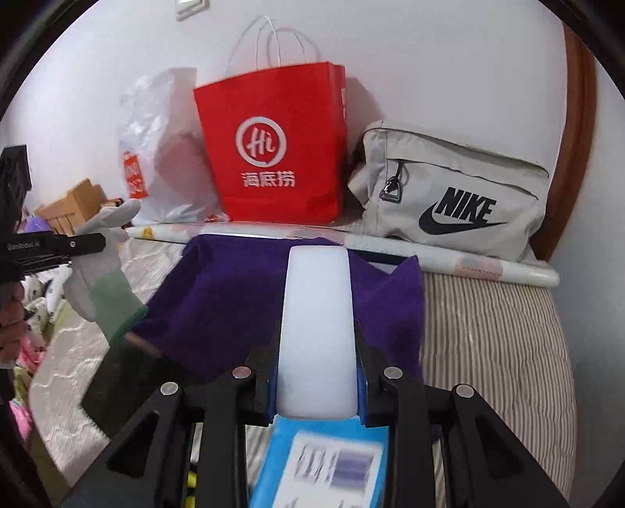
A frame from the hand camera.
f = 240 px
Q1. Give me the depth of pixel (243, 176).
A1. Roughly 37.9 centimeters from the viewpoint.

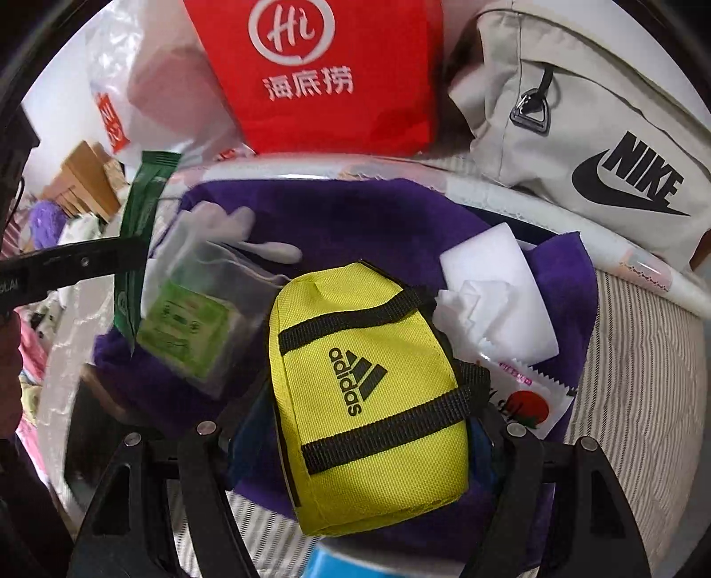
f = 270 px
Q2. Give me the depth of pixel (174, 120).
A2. Roughly 21.2 centimeters from the viewpoint.

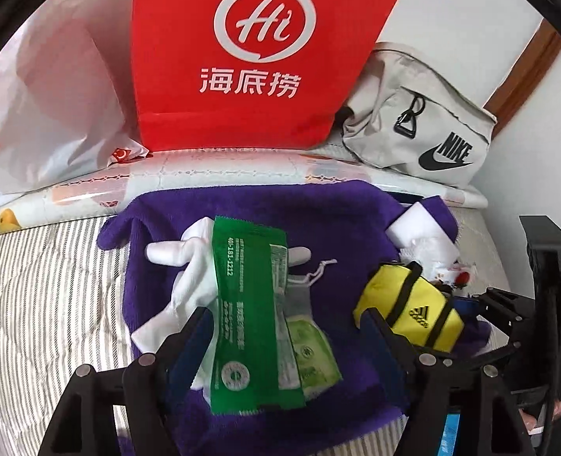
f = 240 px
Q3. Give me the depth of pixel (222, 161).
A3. Roughly 21.3 centimeters from the viewpoint.

